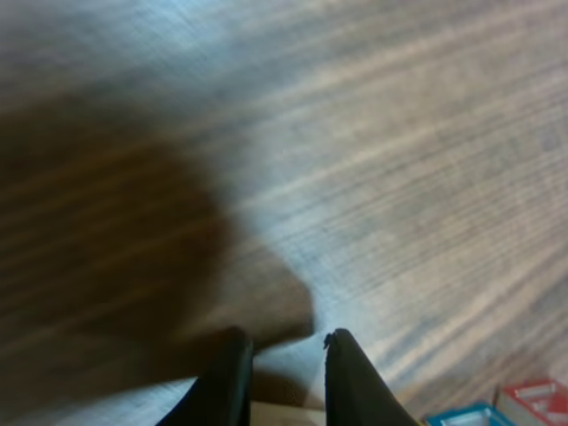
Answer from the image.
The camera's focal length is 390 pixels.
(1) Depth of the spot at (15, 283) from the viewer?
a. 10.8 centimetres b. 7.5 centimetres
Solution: b
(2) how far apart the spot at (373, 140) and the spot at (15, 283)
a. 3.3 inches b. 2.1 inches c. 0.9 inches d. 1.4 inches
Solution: a
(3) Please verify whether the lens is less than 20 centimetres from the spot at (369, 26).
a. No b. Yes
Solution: b
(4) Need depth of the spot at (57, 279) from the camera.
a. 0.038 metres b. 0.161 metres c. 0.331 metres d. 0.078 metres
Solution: d
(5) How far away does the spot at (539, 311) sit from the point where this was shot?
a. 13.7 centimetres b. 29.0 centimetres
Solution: a
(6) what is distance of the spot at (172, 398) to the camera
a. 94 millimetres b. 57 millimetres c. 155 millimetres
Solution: a
